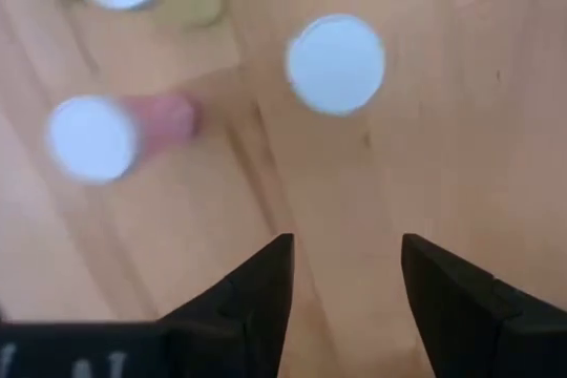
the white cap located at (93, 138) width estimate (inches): 1.0
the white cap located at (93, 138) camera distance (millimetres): 93
